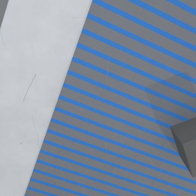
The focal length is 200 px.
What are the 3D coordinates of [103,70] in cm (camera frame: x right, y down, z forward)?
(0.6, -3.0, 23.1)

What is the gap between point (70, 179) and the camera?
0.273m

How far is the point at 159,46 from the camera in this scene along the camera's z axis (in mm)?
220

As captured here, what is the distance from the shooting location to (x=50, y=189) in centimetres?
27.9

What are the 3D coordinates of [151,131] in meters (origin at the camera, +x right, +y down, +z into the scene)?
(0.067, 0.043, 0.249)

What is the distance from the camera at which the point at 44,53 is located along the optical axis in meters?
0.230

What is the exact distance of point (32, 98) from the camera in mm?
245

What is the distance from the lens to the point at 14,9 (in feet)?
0.720

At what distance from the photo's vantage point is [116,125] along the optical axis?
0.815 feet

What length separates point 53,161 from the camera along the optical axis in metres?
0.266

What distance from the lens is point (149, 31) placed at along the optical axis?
0.217m
